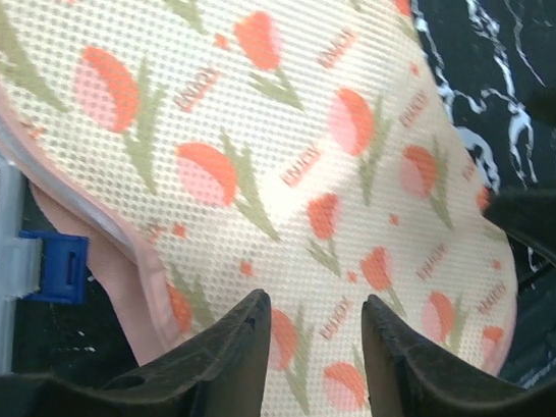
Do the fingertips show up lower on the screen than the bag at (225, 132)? Yes
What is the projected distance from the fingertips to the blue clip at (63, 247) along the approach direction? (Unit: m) 0.026
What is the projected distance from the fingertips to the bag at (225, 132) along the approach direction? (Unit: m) 0.071
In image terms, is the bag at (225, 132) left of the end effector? Yes
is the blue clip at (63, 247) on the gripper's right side No
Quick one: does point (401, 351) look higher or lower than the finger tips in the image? Lower
